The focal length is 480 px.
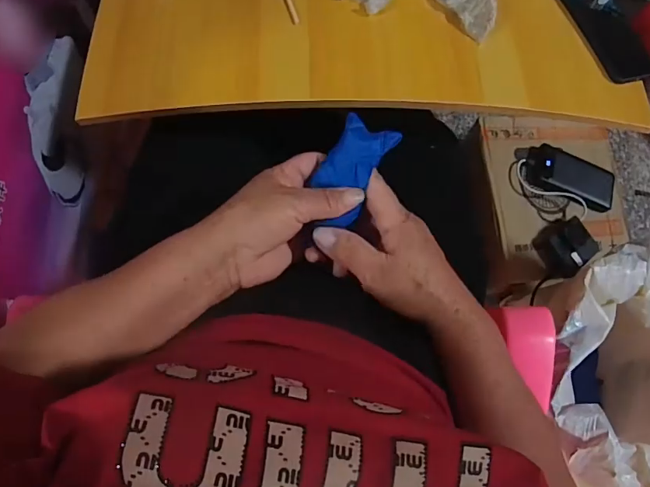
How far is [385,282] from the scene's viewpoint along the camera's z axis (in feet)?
1.029

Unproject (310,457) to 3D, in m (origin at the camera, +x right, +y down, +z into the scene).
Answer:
(-0.004, 0.089, 0.185)

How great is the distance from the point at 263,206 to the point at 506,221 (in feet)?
1.819

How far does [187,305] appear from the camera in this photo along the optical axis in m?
0.299

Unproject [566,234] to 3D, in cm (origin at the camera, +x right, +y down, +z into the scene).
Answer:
(38.2, -2.0, 68.5)

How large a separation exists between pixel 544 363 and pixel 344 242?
19.7 cm

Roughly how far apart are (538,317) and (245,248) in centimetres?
24.7

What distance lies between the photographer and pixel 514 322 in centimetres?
36.6

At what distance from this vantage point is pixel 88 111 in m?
0.418

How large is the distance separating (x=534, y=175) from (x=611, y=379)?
0.414 meters

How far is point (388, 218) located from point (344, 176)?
42 mm

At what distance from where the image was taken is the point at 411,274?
1.012 feet

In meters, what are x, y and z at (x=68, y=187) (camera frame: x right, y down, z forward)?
(-0.347, -0.082, 0.586)

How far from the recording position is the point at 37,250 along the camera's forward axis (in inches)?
20.56

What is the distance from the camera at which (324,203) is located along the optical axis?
1.037ft

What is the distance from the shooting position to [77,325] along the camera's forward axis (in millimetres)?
264

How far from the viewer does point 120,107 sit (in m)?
0.420
